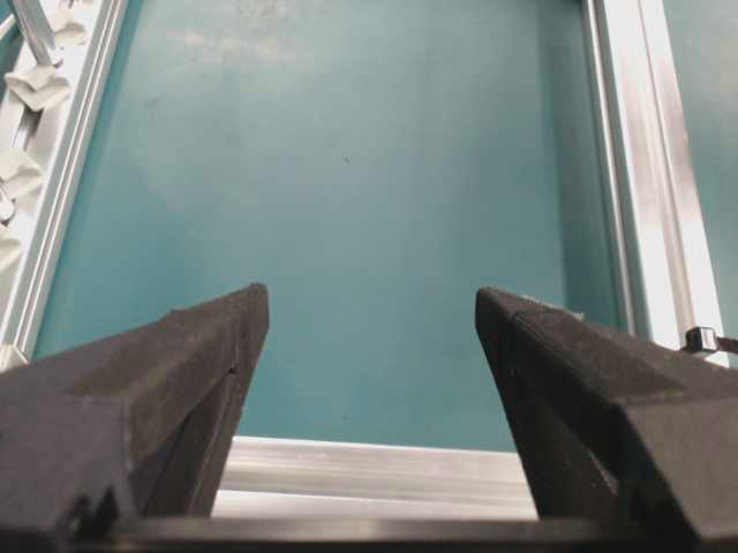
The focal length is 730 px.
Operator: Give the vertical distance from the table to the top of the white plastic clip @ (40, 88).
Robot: 36 millimeters
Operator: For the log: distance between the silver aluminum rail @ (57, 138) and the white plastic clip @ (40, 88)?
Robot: 26 millimeters
